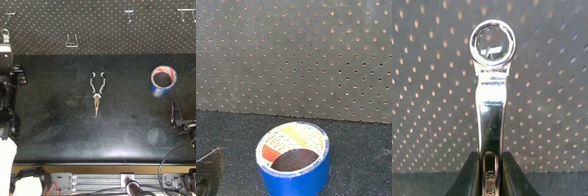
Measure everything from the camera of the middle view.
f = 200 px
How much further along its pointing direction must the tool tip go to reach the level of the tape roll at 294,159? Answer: The tape roll at 294,159 is 13.3 centimeters ahead.
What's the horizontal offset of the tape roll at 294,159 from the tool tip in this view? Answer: 2.9 centimeters to the left, approximately.
